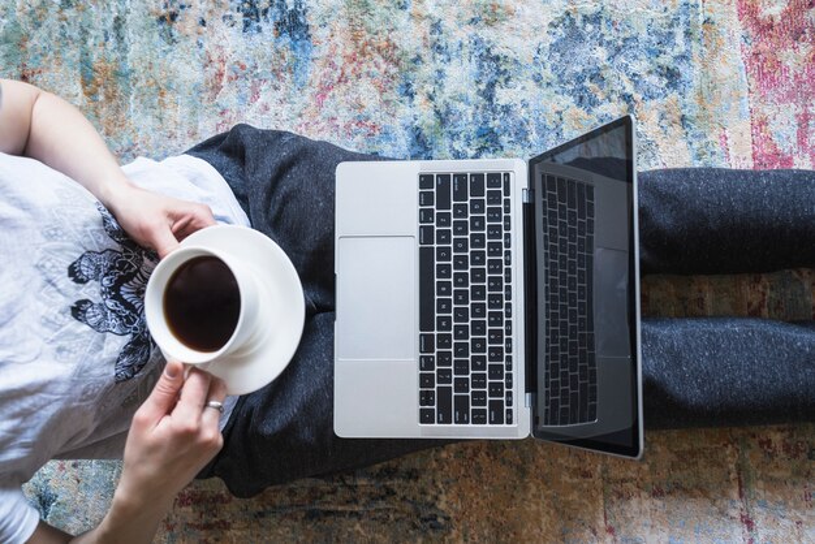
Of the white coffee cup and the laptop keyboard seen at (466, 299), which is a longer way from the camera? Use a full sentence.
Answer: Depth comparison of the white coffee cup and the laptop keyboard seen at (466, 299): the farther is the laptop keyboard.
Please report the distance between the lens and the laptop screen seen at (587, 292). Use a full sentence.
Answer: The range from the camera to the laptop screen seen at (587, 292) is 97.2 cm.
Which measures more along its longest side: the laptop keyboard seen at (466, 299) or the laptop screen seen at (587, 292)? Use a full sentence.
Answer: When the laptop keyboard seen at (466, 299) is compared to the laptop screen seen at (587, 292), the one with the greater longest dimension is the laptop screen.
how far apart the laptop screen seen at (587, 292) and the laptop keyboard seen at (466, 299)
Use a full sentence.
Answer: The distance of the laptop screen seen at (587, 292) from the laptop keyboard seen at (466, 299) is about 12.4 cm.
Tell me if the white saucer is wider than 30 cm. (yes/no)
Answer: No
